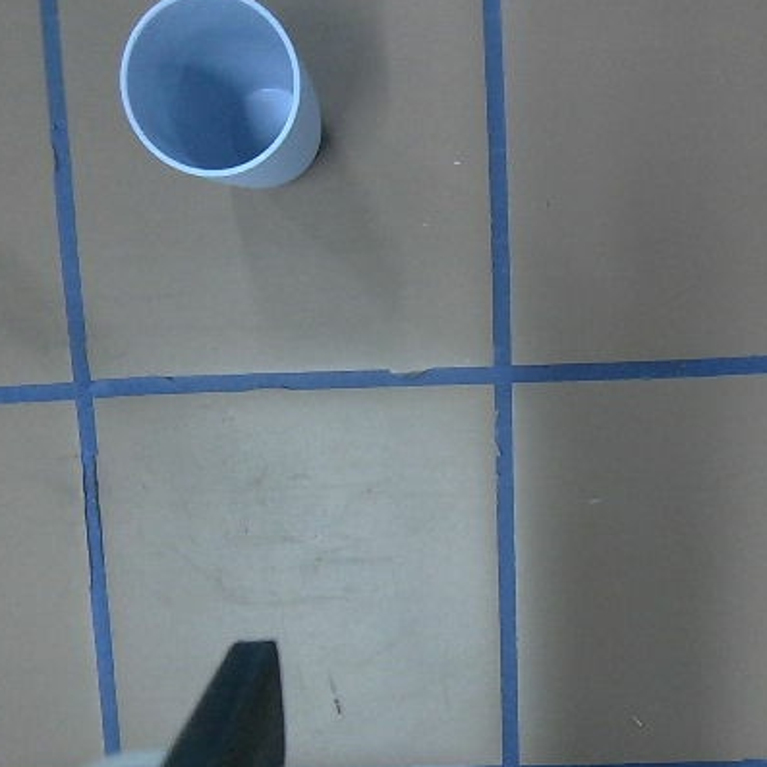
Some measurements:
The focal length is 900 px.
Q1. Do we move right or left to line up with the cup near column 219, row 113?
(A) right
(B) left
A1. (B)

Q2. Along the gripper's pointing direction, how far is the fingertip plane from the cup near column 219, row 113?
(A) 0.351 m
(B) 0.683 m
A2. (A)

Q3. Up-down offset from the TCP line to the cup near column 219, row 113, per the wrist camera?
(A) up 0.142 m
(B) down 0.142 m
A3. (A)

